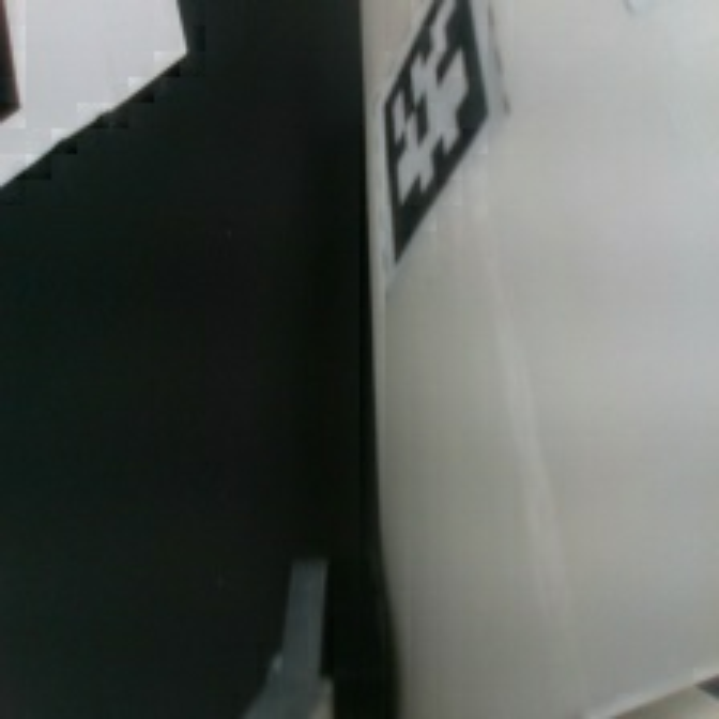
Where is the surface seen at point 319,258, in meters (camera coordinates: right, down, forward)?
(-0.013, -0.016, 0.147)

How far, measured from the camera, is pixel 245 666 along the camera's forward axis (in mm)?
136

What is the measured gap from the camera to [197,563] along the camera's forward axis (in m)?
0.140

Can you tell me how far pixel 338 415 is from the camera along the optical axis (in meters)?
0.142

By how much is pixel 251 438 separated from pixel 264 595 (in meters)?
0.025

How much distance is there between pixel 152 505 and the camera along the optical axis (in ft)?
0.469

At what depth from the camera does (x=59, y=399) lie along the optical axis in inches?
5.82

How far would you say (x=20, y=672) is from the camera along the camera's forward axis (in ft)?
0.461

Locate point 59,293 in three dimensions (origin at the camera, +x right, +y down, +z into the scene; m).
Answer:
(-0.091, -0.010, 0.151)

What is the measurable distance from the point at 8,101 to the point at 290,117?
0.090m

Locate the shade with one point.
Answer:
(547, 386)

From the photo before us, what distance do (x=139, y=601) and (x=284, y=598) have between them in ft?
0.132

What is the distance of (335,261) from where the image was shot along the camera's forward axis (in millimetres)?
146

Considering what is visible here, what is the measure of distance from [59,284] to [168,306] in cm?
3.4

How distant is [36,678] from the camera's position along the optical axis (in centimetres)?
14.0
